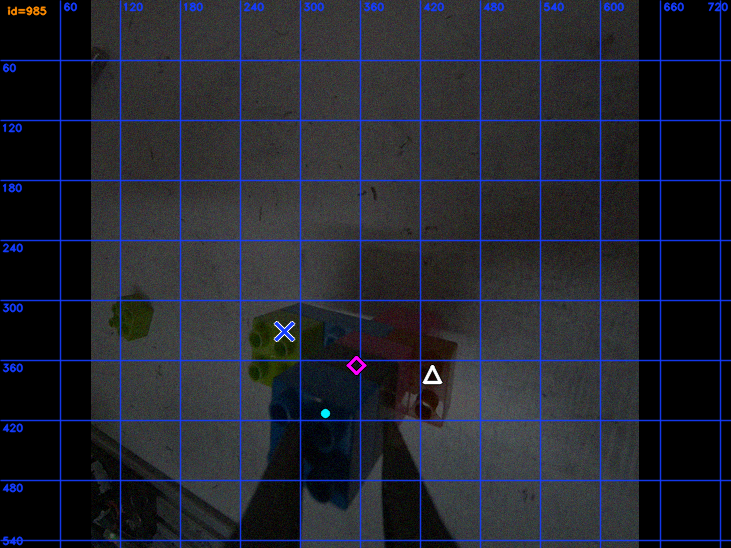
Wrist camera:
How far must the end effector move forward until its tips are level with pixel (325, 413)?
About 5 millimetres along the axis.
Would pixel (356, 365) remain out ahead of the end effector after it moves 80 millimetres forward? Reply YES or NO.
NO
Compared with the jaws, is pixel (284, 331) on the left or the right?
Easy: left.
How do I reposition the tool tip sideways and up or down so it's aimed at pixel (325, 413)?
Correction is 6 millimetres to the left and 5 millimetres up.
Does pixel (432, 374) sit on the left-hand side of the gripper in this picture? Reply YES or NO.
NO
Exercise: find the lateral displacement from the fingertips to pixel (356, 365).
Something like 5 millimetres to the right.
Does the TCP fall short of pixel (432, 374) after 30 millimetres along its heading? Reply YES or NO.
YES
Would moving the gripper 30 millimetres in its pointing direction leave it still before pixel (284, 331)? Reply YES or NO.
YES
